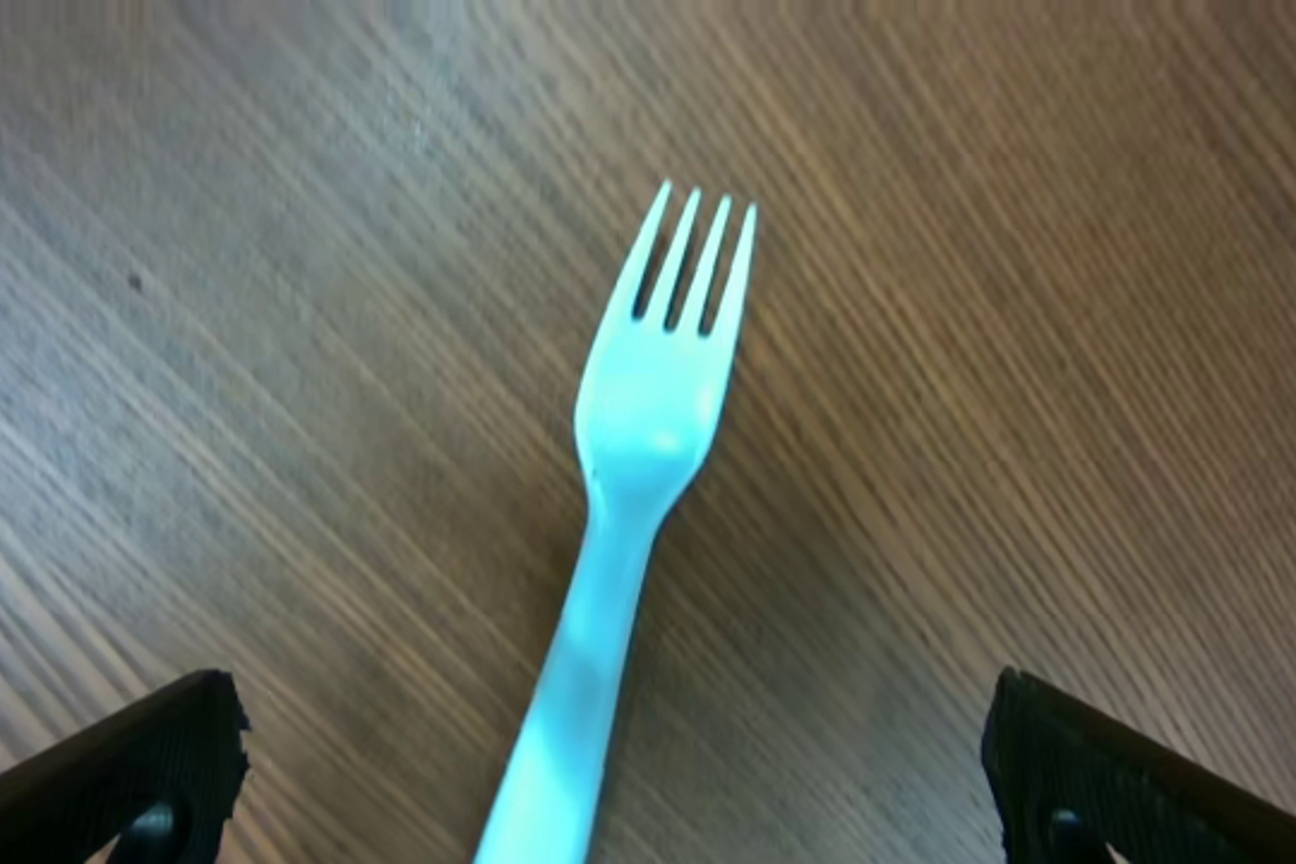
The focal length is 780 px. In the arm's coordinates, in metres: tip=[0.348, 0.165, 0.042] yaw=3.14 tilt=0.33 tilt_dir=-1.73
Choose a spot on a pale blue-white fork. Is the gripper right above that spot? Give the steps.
Pale blue-white fork: pixel (656, 368)
Going straight down, the gripper lands at: (599, 593)
Offset right in the image ~ 0.010 m
Offset up in the image ~ 0.040 m
Image right, in the arm's axes = (cos(yaw), sin(yaw)) = (cos(3.14), sin(3.14)) = (-1.000, 0.002)
Image up, in the arm's axes = (-sin(yaw), cos(yaw)) = (-0.002, -1.000)
Move = offset right * image right + offset up * image up = 0.010 * (-1.000, 0.002) + 0.040 * (-0.002, -1.000) = (-0.010, -0.040) m
Target = tip + move = (0.348, 0.165) + (-0.010, -0.040) = (0.338, 0.125) m
Length of the move = sqrt((-0.010)**2 + (-0.040)**2) = 0.041 m
Lined up (within 0.02 m)? 0.041 >= 0.02, so no
